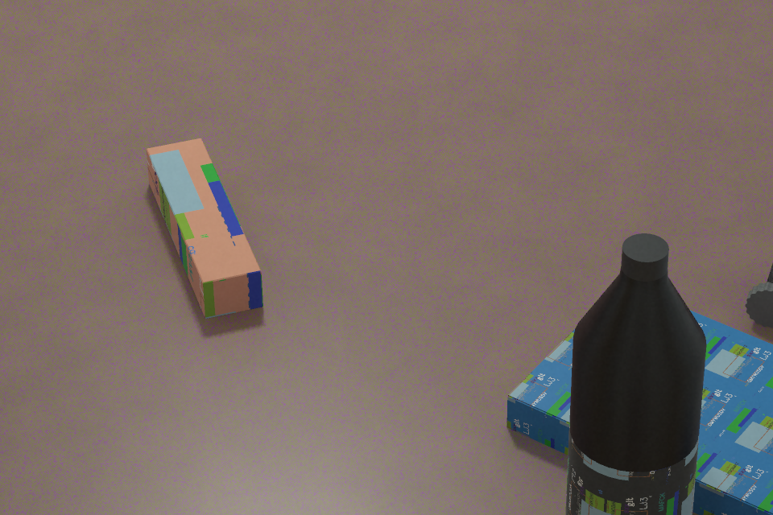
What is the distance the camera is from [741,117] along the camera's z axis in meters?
2.327

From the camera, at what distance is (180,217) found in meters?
2.159

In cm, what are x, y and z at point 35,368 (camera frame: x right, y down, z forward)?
(-27.8, 8.8, 207.0)

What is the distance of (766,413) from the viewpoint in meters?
1.970

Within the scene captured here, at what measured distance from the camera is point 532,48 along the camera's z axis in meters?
2.418

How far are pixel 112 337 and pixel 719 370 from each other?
19.11 inches

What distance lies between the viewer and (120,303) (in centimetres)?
213.2

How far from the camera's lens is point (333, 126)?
2.324 meters

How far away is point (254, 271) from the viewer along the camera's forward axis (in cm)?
210.2

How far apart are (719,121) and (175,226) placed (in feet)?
1.658

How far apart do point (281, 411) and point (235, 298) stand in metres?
0.128

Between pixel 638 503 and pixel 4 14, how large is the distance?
38.40 inches

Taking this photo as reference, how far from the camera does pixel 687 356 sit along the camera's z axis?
1.702 meters

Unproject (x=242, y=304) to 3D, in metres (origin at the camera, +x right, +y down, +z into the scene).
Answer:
(-0.117, 0.038, 2.118)

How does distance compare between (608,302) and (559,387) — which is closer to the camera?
(608,302)

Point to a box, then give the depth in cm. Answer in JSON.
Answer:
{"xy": [204, 228], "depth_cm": 214.7}

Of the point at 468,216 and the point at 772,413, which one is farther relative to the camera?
the point at 468,216

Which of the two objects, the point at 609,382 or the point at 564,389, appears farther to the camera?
the point at 564,389
